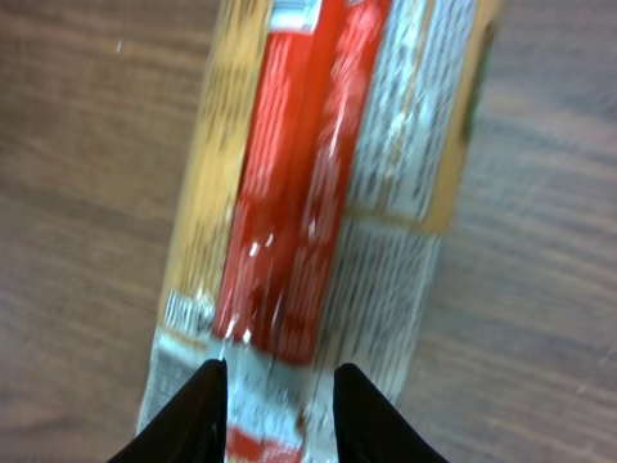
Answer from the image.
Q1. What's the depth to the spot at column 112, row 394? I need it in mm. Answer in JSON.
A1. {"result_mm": 163}

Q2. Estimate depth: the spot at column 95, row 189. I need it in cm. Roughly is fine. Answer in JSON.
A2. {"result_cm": 16}

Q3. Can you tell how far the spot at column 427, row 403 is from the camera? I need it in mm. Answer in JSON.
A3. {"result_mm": 142}

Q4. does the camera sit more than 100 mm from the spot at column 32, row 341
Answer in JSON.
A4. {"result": true}

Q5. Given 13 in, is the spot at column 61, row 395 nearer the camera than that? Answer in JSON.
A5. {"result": true}

